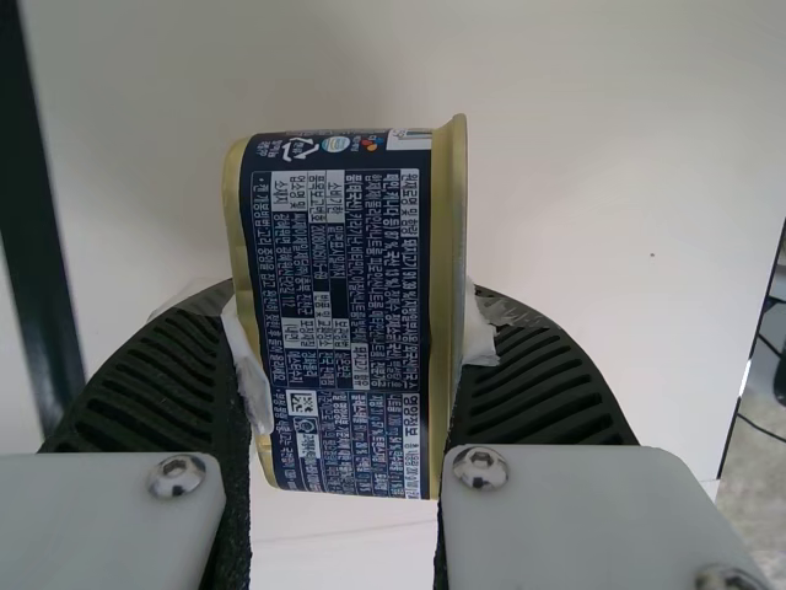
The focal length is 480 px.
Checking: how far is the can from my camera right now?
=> 3.6 inches
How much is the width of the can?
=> 1.8 inches
